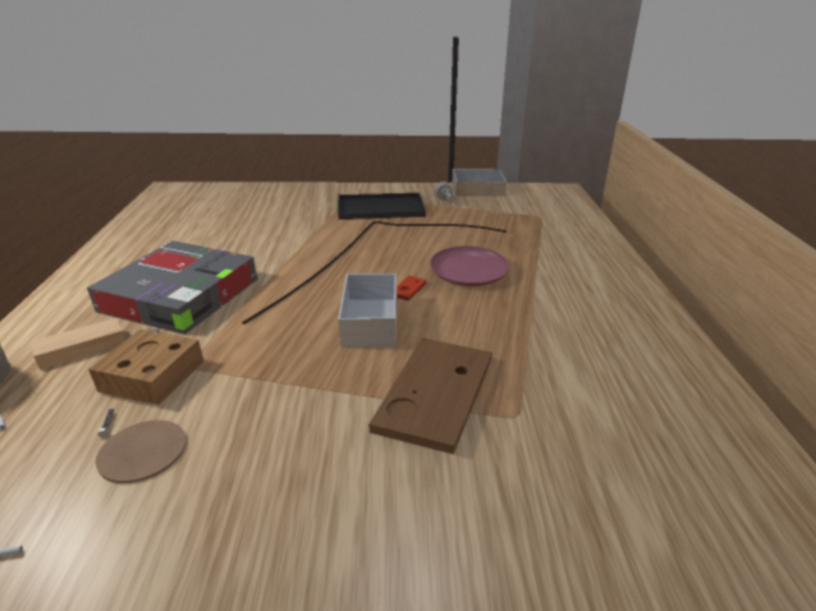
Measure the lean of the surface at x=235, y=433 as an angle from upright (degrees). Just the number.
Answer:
90
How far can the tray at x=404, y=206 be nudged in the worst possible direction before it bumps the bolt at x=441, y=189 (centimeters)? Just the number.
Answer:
3
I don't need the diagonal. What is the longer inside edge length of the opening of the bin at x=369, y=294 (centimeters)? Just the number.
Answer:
12
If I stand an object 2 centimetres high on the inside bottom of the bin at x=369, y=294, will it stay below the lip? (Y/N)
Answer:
Y.
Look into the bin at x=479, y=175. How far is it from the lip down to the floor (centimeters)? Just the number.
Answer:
3
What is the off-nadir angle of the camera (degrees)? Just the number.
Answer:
58
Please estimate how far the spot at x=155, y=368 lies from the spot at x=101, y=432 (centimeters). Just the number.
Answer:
9
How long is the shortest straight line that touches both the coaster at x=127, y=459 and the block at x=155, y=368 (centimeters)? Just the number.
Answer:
3
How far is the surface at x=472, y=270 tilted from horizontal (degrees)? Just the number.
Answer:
0
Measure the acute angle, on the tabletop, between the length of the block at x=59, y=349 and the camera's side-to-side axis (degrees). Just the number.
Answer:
34
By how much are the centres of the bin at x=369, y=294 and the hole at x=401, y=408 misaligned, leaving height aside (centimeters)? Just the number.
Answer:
21
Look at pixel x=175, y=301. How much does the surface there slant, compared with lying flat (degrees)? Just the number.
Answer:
1
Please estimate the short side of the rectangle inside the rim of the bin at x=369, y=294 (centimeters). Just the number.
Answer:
7
